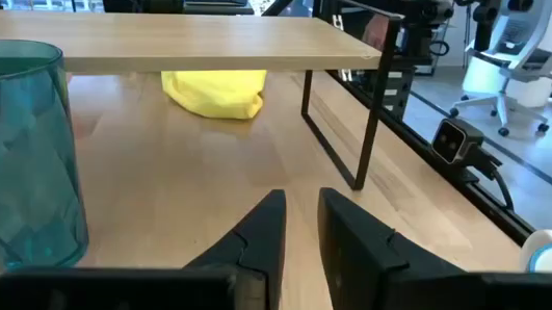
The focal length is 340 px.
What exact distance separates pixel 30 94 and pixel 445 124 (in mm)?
427

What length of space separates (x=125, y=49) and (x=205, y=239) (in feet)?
0.57

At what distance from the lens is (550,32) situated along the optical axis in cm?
192.9

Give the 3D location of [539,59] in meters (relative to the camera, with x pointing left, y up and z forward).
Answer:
(-1.586, 0.574, 2.014)

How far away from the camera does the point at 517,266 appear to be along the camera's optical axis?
0.983ft

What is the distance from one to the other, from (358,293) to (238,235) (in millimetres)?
28

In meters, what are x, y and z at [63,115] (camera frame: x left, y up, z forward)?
(0.139, 0.025, 0.216)

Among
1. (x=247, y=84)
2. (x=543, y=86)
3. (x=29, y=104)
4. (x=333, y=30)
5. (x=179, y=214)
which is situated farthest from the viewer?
(x=543, y=86)

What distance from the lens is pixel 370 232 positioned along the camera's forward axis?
0.242ft

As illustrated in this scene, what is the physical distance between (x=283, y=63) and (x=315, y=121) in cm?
25.1

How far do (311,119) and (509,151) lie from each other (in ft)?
6.19

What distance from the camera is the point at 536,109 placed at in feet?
7.78

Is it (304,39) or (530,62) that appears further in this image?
(530,62)

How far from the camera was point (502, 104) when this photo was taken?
2231mm

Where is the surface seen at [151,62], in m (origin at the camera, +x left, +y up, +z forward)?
(0.097, 0.071, 0.257)

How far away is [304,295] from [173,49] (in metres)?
0.22

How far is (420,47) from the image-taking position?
822 mm

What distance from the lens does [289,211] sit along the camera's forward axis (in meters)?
0.34

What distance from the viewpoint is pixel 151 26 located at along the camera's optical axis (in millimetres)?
342

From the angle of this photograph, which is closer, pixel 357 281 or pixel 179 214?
pixel 357 281

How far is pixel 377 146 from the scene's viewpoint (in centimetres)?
47.7

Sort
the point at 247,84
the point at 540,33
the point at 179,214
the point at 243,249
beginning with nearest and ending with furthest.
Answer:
the point at 243,249 → the point at 179,214 → the point at 247,84 → the point at 540,33

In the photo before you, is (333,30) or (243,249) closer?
(243,249)
